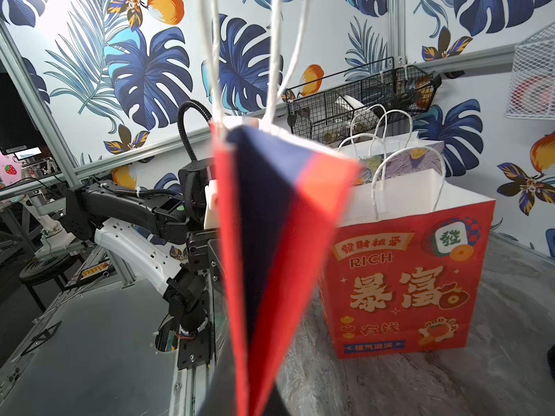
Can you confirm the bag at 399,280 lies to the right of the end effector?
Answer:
Yes.
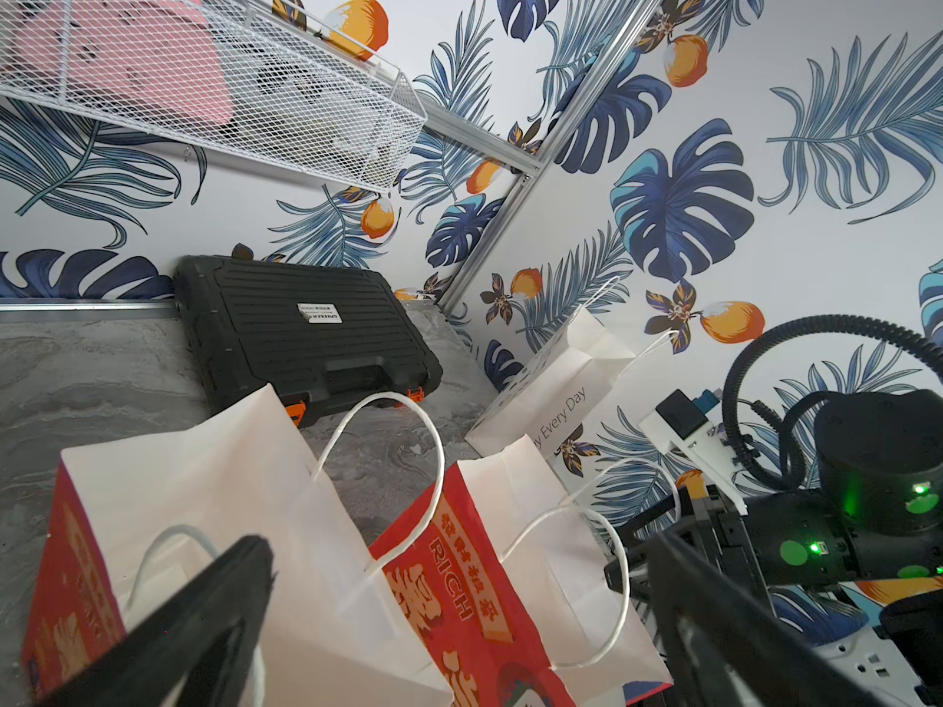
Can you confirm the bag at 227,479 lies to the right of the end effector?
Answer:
No.
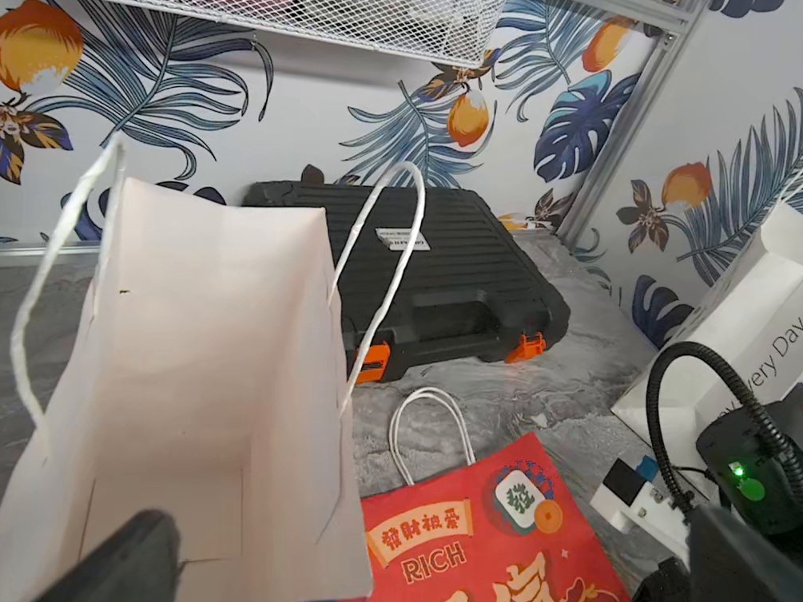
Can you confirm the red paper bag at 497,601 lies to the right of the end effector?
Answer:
Yes.
